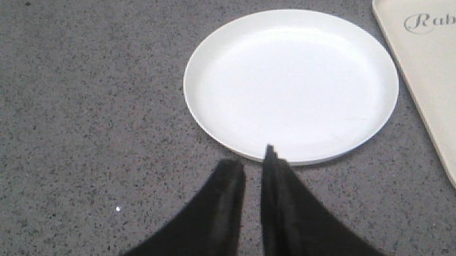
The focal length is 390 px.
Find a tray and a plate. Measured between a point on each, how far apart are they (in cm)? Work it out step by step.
Tray: at (446, 29), depth ≈ 39.5 cm
Plate: at (299, 82), depth ≈ 36.4 cm
Gap across the image ≈ 16.0 cm
Depth gap = 39.5 - 36.4 = 3.1 cm
Distance = √(gap across the image² + depth gap²) = √(16.0² + 3.1²) = 16.3 cm
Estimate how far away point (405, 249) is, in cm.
25.7
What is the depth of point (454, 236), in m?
0.260
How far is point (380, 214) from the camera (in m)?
0.274
